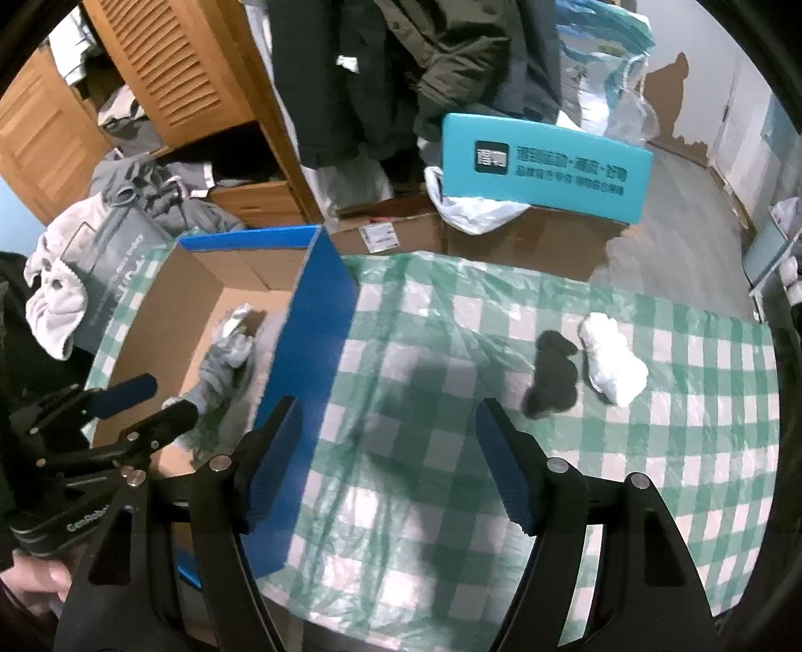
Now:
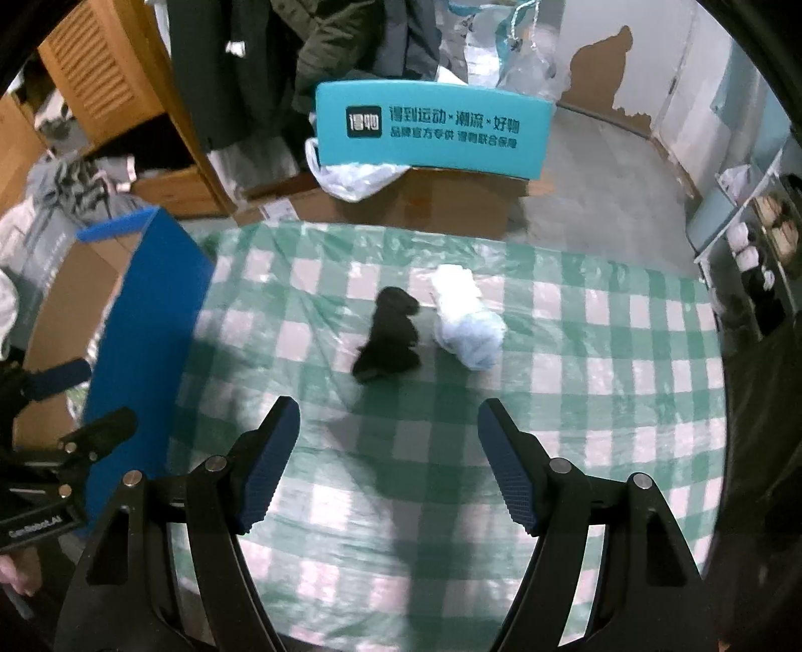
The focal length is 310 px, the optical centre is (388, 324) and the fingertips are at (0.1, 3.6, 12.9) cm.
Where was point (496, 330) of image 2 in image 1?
[642, 375]
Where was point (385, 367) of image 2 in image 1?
[555, 406]
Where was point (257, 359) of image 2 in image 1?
[425, 395]
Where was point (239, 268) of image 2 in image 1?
[394, 299]
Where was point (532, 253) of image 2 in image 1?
[653, 303]
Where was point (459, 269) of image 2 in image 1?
[606, 317]
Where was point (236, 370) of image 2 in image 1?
[402, 405]
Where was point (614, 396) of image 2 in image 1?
[704, 427]
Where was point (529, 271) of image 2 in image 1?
[650, 319]
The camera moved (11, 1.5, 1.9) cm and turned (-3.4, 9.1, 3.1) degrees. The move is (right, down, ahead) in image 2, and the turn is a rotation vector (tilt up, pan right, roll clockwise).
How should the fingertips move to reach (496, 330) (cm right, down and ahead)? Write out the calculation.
Match in image 1: (642, 375)
Lens distortion: too large to triangulate
Depth ≈ 21.6 cm
Right of the camera ≈ 7.9 cm
Down from the camera ≈ 0.5 cm
From the fingertips = (right, down, depth) − fingertips = (7.9, 0.5, 21.6) − (0.1, 3.6, 12.9) = (7.8, -3.1, 8.7) cm
Between the fingers? no
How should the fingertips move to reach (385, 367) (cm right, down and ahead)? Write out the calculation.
Match in image 1: (555, 406)
Lens distortion: too large to triangulate
Depth ≈ 22.8 cm
Right of the camera = (x − centre x) × depth / focal length = (385 − 388) × 22.8 / 310 = -0.2 cm
Down from the camera = (y − centre y) × depth / focal length = (367 − 324) × 22.8 / 310 = 3.2 cm
From the fingertips = (right, down, depth) − fingertips = (-0.2, 3.2, 22.8) − (0.1, 3.6, 12.9) = (-0.3, -0.4, 9.9) cm
Between the fingers? no
